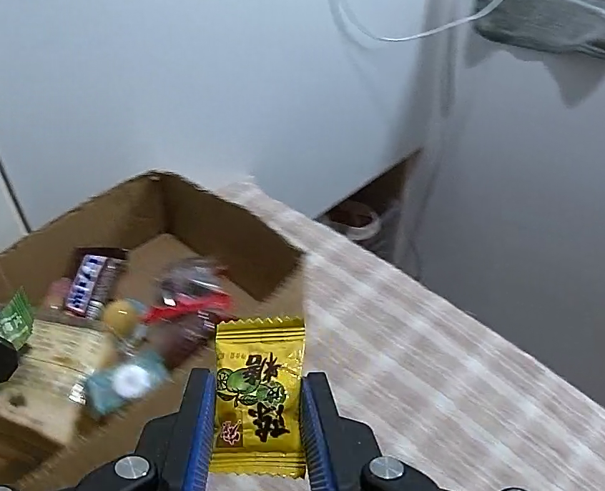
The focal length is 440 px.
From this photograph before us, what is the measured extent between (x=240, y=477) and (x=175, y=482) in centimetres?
16.2

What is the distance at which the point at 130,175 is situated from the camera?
13.66 inches

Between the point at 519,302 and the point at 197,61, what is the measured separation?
2.188 ft

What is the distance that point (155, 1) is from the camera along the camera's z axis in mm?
286

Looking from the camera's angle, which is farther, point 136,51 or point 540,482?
point 136,51

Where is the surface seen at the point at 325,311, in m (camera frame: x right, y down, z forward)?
(0.016, 0.045, 0.299)

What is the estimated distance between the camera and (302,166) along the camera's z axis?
52.2cm

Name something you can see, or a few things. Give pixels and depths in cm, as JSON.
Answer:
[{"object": "checked cloth", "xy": [464, 464], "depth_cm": 21.4}]

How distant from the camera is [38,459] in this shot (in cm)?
19.7

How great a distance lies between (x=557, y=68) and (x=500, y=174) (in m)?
0.204

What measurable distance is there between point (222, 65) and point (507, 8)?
16.66 inches

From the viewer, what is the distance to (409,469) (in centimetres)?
7.7

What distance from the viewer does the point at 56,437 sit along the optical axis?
0.599 feet

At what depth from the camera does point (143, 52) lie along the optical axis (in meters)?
0.301

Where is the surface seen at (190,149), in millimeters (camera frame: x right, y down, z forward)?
(-100, -89, 384)

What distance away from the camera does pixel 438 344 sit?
0.277m

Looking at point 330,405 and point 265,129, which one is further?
point 265,129

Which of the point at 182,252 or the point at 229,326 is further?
the point at 182,252
